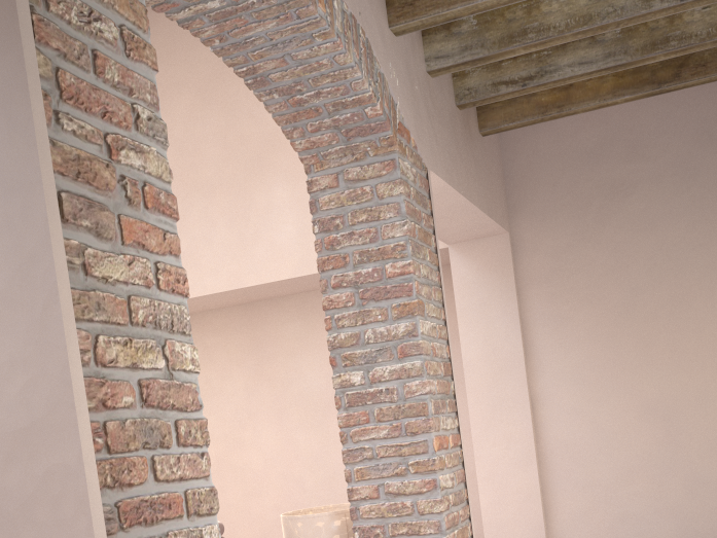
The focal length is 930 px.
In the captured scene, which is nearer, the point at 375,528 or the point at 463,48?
the point at 375,528

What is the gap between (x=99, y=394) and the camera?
163 centimetres

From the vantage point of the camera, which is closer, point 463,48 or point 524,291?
point 463,48

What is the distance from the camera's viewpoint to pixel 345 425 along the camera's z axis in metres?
3.73

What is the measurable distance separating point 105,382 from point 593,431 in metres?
4.47

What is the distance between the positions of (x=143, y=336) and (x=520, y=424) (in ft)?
13.9

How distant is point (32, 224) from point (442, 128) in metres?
3.16

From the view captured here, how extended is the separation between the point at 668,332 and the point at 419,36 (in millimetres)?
2374

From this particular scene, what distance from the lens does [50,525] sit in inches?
61.2

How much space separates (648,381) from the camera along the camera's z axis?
5.57m

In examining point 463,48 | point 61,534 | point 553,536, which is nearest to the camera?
point 61,534

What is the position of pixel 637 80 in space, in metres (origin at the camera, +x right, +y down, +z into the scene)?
(1.45, -0.94, 5.18)

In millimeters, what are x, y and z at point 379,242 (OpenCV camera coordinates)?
(81, -96, 3781)

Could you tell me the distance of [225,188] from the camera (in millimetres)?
6684

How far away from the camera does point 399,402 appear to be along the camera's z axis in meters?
3.67

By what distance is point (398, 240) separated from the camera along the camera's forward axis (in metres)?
3.76

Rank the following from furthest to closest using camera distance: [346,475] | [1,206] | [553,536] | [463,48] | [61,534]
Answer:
1. [553,536]
2. [463,48]
3. [346,475]
4. [1,206]
5. [61,534]

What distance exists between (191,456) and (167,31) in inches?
218

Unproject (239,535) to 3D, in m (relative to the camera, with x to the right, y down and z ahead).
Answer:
(-0.95, 2.07, 7.11)

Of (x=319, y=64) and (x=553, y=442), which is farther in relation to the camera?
(x=553, y=442)

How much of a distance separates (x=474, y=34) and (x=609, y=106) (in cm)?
125

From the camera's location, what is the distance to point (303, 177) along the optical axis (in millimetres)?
6491

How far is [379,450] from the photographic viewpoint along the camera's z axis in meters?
3.67
